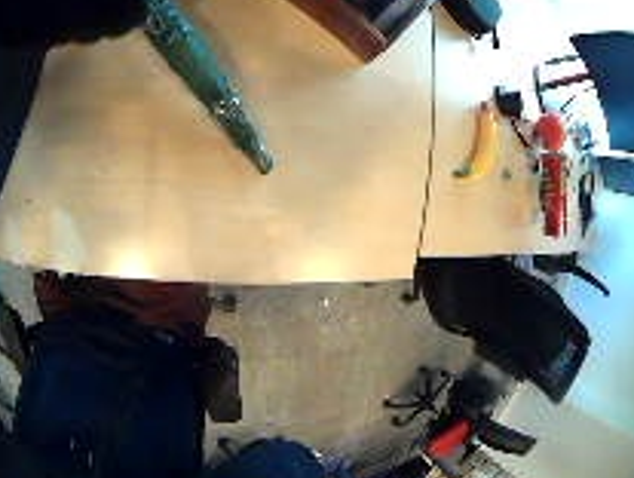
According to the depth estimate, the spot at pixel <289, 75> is 24.8 centimeters from the camera.
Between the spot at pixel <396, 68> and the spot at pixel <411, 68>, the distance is 4.1 centimeters.
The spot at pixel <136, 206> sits 20.0 centimeters from the camera.
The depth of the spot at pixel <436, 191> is 37.8 centimeters.
